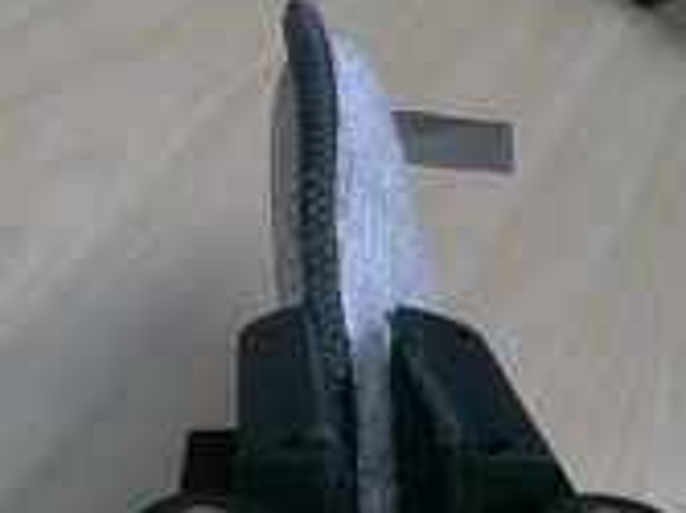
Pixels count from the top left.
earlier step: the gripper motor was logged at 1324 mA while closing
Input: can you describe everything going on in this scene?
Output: a black two-fingered gripper is holding a light grey, fuzzy-looking fabric item with a dark stitched edge. below it is a pale surface with a wood grain pattern, and a flat grey-brown strip lies on it. a small dark thing also peeks in at the top right corner.
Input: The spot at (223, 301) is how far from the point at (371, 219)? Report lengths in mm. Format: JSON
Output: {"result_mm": 100}
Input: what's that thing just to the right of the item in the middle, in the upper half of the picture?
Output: it's a flat grey-brown rectangular strip, maybe a piece of tape.
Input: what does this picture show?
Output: it shows a robot gripper holding a soft grey fabric item with dark trim above a light wood-look surface.
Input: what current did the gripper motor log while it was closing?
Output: 1324 mA
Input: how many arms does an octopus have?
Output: an octopus has eight arms.
